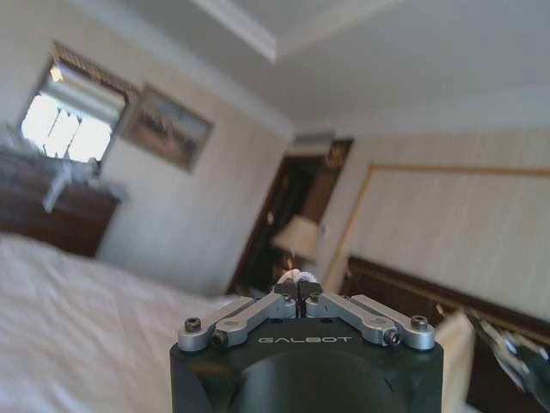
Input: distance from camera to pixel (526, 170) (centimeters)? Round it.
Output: 196 centimeters
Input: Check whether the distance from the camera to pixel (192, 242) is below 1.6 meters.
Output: no
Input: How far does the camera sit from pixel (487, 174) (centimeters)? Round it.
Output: 213 centimeters
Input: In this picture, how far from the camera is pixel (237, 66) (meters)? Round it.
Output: 3.37 meters
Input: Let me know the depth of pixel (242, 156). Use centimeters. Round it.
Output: 402 centimeters
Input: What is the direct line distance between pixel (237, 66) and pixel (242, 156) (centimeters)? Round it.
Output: 103 centimeters
